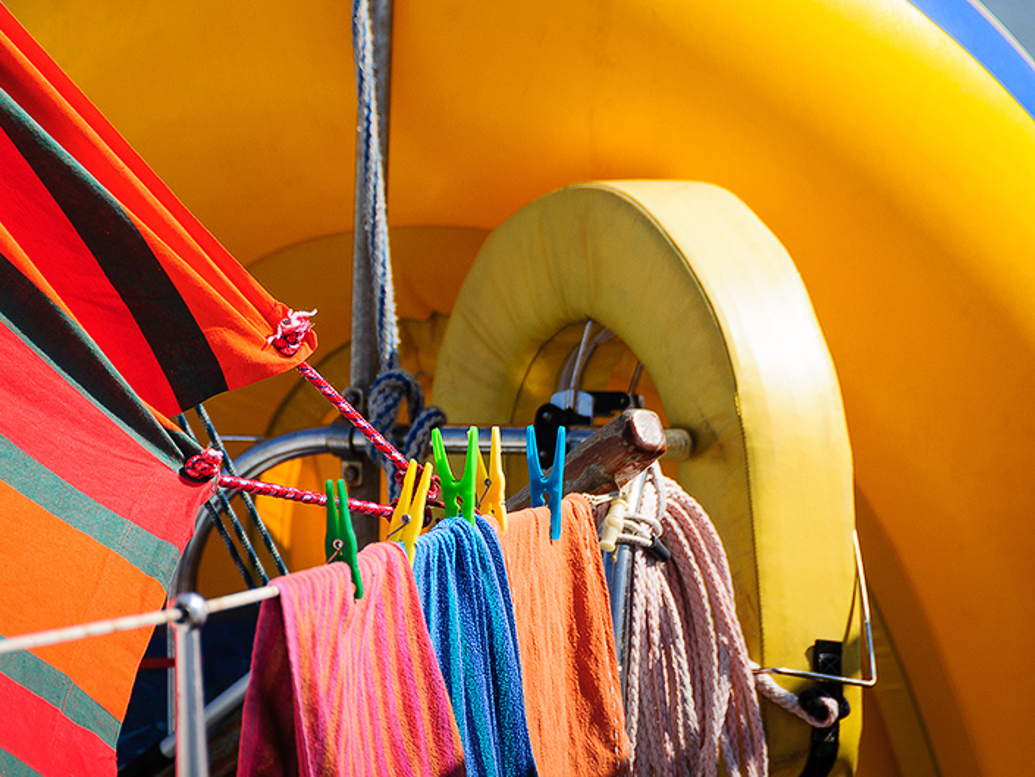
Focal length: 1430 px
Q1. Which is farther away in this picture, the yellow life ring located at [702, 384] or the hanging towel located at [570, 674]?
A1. The yellow life ring, by depth.

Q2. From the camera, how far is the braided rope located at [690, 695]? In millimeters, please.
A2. Around 1001 millimeters.

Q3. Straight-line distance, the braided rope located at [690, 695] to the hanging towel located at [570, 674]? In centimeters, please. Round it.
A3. Somewhere around 13 centimeters.

